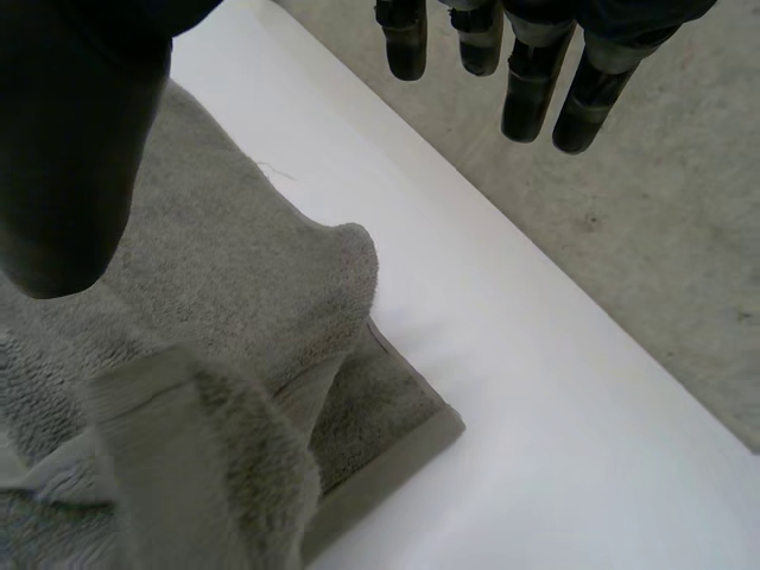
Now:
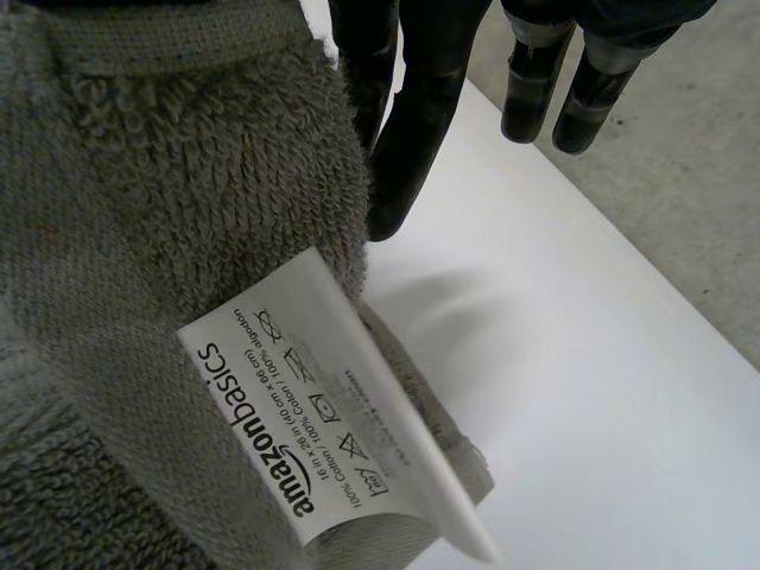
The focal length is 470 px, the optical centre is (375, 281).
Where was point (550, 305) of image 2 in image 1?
[554, 386]
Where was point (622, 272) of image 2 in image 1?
[604, 345]
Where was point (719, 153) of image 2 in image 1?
[670, 248]
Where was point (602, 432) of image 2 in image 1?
[600, 485]
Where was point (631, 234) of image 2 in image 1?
[608, 308]
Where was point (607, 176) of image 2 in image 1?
[586, 262]
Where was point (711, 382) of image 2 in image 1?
[678, 433]
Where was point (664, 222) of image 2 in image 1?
[633, 299]
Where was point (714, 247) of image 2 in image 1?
[673, 320]
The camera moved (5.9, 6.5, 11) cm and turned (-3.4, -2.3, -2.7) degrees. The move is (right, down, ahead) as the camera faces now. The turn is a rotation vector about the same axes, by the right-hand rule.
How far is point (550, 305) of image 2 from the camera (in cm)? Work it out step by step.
Same point in image 1: (554, 386)
Lens distortion: small
Without the rotation = (554, 386) rotated by (3.4, 2.3, 2.7) degrees = (569, 367)
Disparity in y = 367 − 305 = 62 px
Pixels from centre = 367 − 281 = 86 px
Depth = (focal length × move down − pixels from centre × move ahead) / disparity = (470 × 6.5 − 86 × 11) / 62 = (3055 − 946) / 62 = 2109 / 62 = 34.0 cm
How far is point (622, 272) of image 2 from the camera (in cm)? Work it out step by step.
Same point in image 1: (604, 345)
Lens distortion: small
Without the rotation = (604, 345) rotated by (3.4, 2.3, 2.7) degrees = (623, 329)
Disparity in y = 329 − 272 = 57 px
Pixels from centre = 329 − 281 = 48 px
Depth = (focal length × move down − pixels from centre × move ahead) / disparity = (470 × 6.5 − 48 × 11) / 57 = (3055 − 528) / 57 = 2527 / 57 = 44.3 cm
